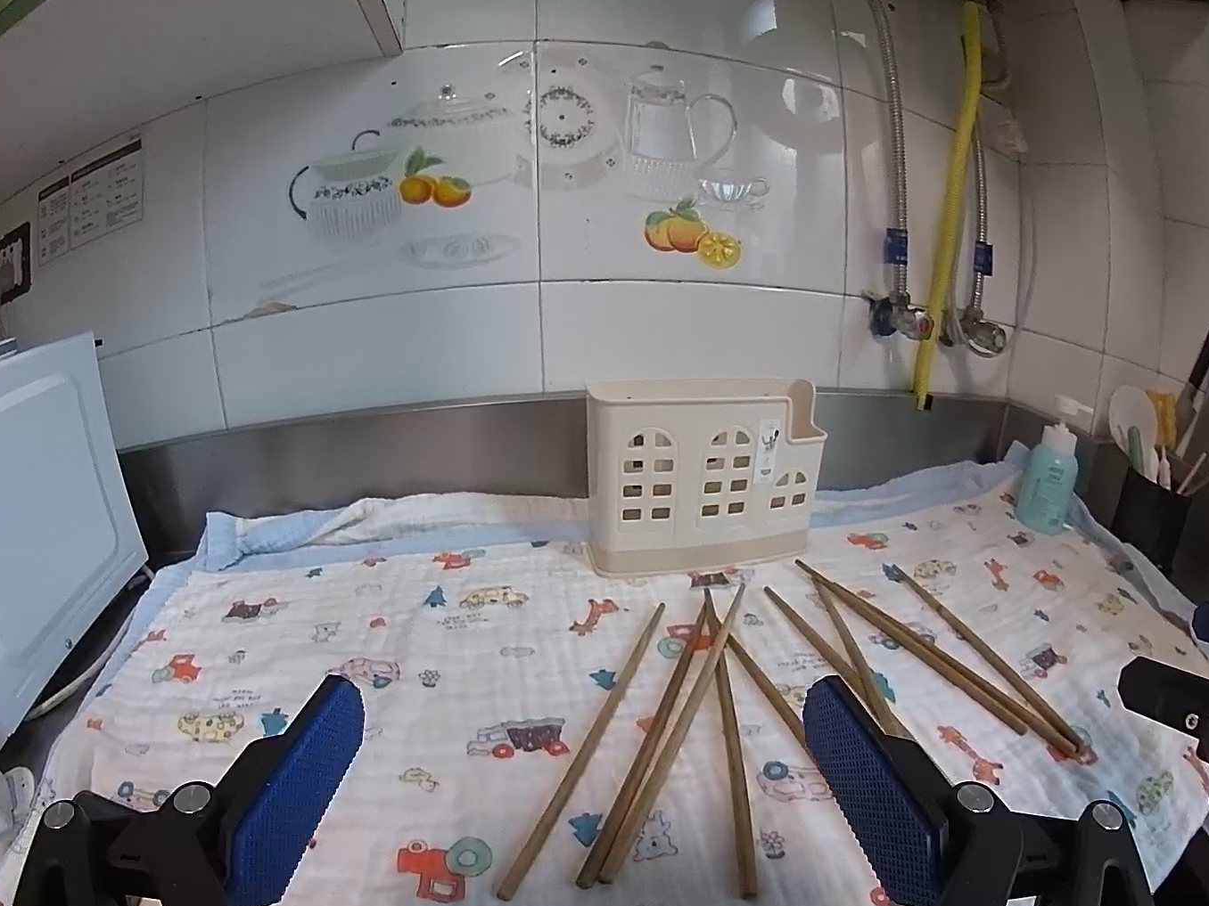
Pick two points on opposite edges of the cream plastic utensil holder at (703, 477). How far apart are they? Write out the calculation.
True size ≈ 15.1 cm
Opposite edges: (704, 382), (708, 568)
Apparent size = √((708 - 704)² + (568 - 382)²) = 186 px
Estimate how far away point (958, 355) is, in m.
0.567
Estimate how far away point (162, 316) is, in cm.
40.4
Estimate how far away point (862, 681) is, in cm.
29.8
